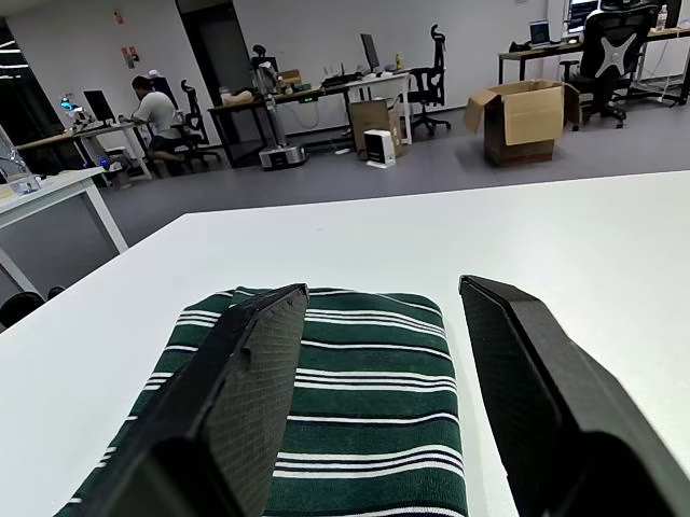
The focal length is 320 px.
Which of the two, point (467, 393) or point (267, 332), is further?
point (467, 393)

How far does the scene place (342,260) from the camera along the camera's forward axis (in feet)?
1.235

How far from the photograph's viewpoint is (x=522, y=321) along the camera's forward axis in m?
0.066

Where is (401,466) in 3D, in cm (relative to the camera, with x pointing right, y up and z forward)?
(2.2, -9.3, 15.8)

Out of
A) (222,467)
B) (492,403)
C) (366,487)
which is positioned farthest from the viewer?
(366,487)

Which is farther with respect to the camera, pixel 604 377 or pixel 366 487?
pixel 366 487

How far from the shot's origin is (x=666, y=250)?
11.43 inches

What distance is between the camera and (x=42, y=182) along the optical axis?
1185mm

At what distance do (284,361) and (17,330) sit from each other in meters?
0.461

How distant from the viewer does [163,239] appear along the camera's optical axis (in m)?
0.523

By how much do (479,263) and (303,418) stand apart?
0.747 ft

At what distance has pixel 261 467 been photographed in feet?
0.220

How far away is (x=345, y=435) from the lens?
0.575 feet

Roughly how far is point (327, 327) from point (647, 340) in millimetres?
215

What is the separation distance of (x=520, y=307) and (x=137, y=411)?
26.7cm

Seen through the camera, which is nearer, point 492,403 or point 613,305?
point 492,403

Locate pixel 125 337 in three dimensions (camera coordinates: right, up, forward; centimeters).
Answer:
(-22.5, -6.0, 31.8)

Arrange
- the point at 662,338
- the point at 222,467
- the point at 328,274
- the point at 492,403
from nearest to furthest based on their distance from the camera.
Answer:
the point at 222,467 < the point at 492,403 < the point at 662,338 < the point at 328,274

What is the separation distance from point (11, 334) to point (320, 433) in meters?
0.406

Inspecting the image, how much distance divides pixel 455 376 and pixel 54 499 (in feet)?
0.836

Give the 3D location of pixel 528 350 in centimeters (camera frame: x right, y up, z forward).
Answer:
(3.2, -1.4, 6.2)

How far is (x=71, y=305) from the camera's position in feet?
1.281

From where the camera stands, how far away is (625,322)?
0.231 m
